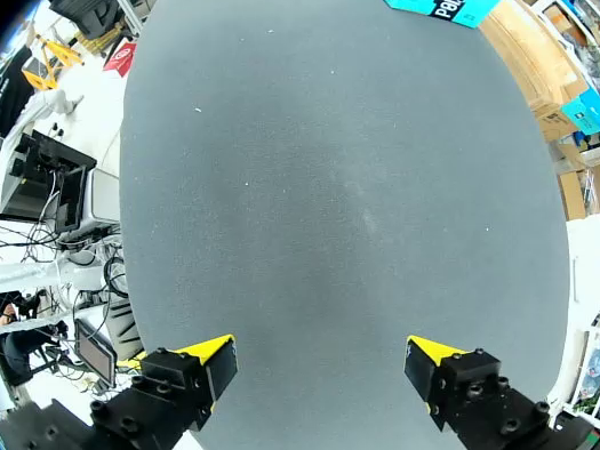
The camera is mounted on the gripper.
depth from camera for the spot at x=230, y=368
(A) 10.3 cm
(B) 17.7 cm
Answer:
(A) 10.3 cm
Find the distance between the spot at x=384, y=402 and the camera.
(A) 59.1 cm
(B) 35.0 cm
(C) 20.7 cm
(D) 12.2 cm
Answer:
(C) 20.7 cm
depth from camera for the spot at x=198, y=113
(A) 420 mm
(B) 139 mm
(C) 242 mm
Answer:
(C) 242 mm
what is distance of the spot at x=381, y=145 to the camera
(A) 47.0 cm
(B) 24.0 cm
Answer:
(B) 24.0 cm
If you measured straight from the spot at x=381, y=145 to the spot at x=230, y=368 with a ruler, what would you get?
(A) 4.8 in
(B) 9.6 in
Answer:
(B) 9.6 in
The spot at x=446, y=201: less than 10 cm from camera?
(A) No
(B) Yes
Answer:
(A) No
